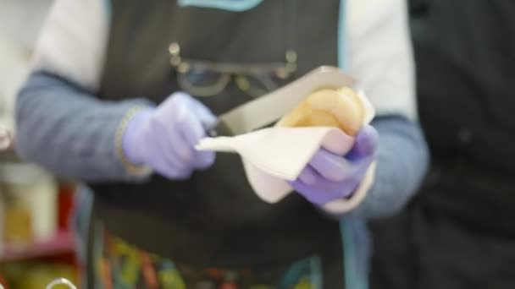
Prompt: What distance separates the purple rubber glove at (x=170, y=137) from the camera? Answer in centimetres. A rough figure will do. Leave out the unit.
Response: 108

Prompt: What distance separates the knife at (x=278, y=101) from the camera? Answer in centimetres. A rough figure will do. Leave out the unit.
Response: 97

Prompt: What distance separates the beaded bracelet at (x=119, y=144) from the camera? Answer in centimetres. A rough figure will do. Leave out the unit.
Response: 115

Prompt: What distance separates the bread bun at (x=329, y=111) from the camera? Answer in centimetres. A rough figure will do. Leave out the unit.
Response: 94

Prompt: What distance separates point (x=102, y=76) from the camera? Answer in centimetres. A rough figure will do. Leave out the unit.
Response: 126

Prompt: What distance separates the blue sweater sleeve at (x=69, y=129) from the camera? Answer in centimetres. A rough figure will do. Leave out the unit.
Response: 117

